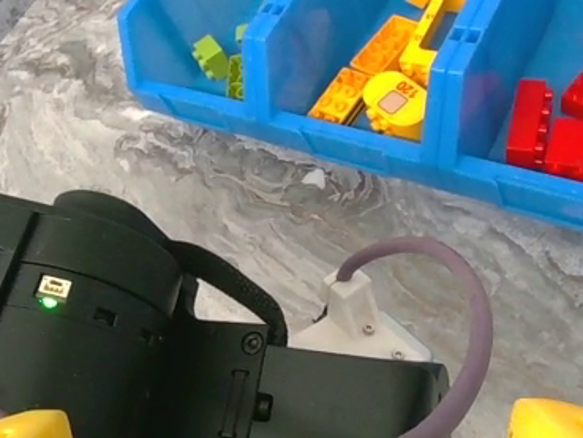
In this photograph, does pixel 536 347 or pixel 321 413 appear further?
pixel 536 347

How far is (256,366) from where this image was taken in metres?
0.185

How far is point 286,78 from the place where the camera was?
1.594 feet

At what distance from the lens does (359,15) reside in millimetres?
548

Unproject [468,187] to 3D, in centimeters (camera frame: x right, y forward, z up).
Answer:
(12.0, 42.0, 2.2)

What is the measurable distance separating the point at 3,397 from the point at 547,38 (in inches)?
19.36

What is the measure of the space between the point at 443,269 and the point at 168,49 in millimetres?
326

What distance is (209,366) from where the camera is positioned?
0.620ft

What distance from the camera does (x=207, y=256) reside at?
0.651ft

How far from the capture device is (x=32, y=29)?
0.782 m

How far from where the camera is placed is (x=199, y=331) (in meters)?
0.196

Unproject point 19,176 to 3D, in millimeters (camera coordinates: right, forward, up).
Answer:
(-285, 640, 45)

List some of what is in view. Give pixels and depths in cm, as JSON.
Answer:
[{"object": "bin wall", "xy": [470, 75], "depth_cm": 38.5}]

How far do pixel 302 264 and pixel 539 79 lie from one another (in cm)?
22.1

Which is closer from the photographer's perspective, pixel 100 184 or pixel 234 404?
pixel 234 404

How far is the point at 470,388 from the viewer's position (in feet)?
0.548

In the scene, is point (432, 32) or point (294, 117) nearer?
point (294, 117)

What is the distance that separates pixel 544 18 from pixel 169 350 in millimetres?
432
